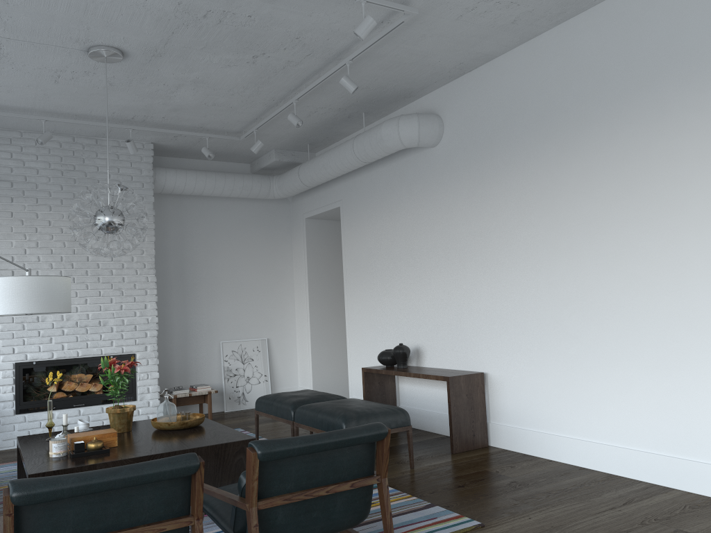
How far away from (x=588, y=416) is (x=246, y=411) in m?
4.54

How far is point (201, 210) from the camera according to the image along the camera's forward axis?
25.8ft

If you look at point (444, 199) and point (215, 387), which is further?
point (215, 387)

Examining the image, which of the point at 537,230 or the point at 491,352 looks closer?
the point at 537,230

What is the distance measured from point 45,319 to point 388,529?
16.3 ft

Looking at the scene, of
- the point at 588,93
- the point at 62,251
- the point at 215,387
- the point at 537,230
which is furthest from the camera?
the point at 215,387

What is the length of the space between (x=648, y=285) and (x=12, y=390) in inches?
229

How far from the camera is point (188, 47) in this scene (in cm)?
462

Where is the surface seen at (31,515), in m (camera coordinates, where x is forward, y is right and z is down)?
(2.07, -1.09, 0.84)

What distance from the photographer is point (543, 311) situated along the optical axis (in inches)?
185

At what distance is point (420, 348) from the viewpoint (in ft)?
19.8

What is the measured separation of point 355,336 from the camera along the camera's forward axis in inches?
278

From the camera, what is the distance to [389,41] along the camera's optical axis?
4698mm

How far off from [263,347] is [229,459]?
167 inches

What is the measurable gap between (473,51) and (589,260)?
1930 mm

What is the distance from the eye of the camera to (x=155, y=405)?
680 cm

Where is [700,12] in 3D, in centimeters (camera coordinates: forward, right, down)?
(365, 205, -151)

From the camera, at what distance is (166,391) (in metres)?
4.54

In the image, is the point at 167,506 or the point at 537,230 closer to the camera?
the point at 167,506

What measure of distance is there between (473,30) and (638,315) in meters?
2.35

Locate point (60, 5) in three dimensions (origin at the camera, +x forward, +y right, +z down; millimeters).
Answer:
(3923, -1878, -1661)

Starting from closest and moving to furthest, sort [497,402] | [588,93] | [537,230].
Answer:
[588,93], [537,230], [497,402]

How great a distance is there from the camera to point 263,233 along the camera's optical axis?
8287mm
